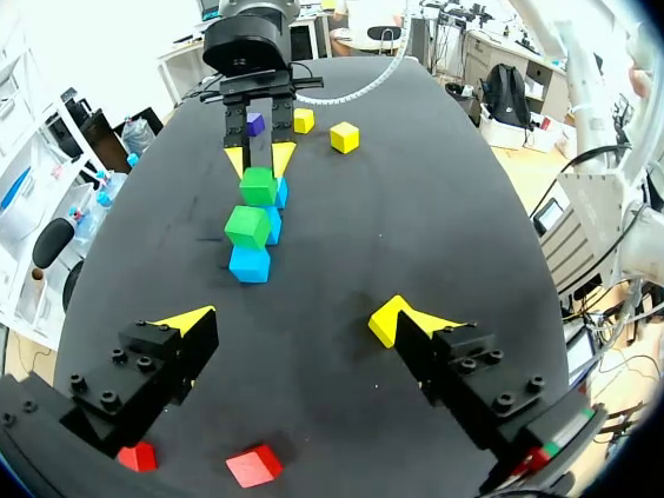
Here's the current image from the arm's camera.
**Out of the yellow cube at (345,135) and the blue cube at (251,263), which is closer in?**
blue cube

**will need to grip the green cube at (249,226), how wide is it
Answer in meters. Just the number.**
0.039

**Which one is farther, camera-wise: the purple cube at (256,124) or the green cube at (249,226)?**
purple cube

